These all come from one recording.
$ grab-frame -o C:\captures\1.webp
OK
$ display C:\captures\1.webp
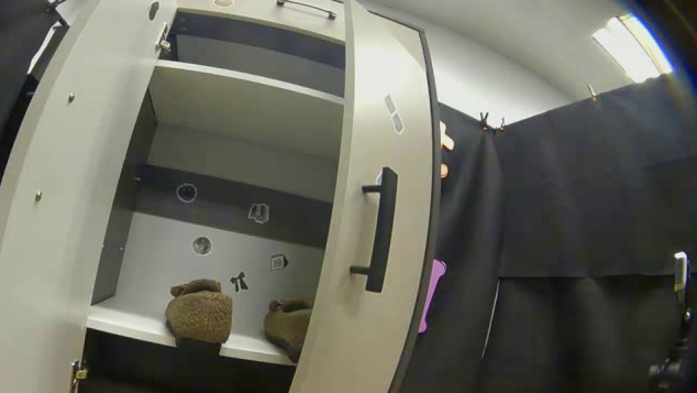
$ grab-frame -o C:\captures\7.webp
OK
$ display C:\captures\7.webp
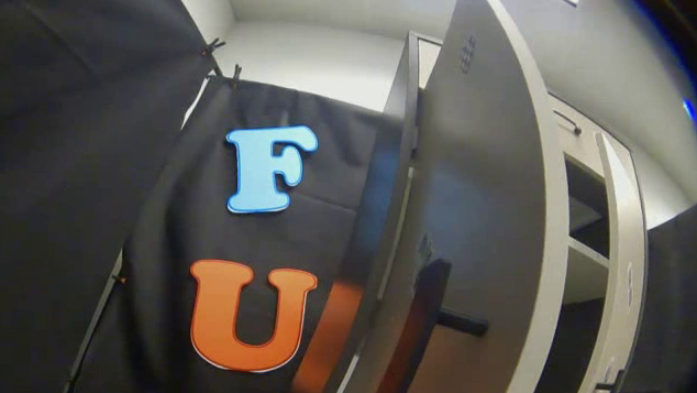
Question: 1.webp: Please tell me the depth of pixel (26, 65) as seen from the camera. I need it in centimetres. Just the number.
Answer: 80.9

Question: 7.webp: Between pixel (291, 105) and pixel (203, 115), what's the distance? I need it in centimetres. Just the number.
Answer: 32.9

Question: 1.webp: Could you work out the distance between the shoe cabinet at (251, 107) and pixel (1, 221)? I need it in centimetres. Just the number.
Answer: 53.7

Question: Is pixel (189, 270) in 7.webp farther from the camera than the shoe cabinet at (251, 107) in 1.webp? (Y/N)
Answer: Y

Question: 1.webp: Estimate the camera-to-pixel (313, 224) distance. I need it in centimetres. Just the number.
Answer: 82.4

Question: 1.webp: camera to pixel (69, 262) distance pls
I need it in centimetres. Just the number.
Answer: 28.0

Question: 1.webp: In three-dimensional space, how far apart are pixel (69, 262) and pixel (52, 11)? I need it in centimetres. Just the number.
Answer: 139.9

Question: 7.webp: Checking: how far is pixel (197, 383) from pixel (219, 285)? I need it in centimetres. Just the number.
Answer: 32.3

